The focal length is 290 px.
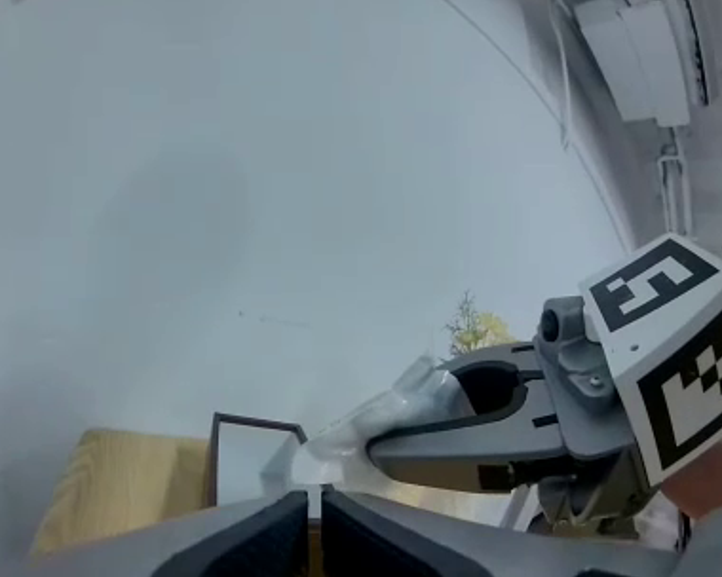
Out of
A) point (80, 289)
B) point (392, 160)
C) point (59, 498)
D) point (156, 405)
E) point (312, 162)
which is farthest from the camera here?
point (392, 160)

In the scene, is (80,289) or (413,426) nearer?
(413,426)

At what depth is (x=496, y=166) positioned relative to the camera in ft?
2.606

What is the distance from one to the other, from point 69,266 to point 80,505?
321 millimetres

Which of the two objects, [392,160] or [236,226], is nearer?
[236,226]

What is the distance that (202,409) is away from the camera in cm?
39.1

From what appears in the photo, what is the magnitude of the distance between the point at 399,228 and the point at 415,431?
502mm

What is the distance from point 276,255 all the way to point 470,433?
41.1 centimetres

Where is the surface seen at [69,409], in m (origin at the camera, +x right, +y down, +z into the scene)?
(-0.433, 0.159, 0.269)

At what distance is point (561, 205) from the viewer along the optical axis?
105.8 centimetres

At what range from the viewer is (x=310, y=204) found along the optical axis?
49.6 centimetres

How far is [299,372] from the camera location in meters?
0.486

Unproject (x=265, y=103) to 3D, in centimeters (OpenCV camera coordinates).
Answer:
(-15.1, -32.6, 45.5)

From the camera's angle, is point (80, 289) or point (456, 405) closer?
point (456, 405)

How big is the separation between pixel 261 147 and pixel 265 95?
0.102m

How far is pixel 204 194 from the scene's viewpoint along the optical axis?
403 mm

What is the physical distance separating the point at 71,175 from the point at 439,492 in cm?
68.3

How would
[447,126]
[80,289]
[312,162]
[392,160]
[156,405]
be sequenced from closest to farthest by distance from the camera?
[80,289] → [156,405] → [312,162] → [392,160] → [447,126]

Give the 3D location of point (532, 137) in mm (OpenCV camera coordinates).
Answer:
(607, -547, 949)

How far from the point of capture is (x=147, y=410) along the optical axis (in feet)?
1.121

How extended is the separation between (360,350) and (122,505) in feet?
1.509

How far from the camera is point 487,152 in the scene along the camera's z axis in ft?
2.529

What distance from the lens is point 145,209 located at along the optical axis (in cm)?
35.4
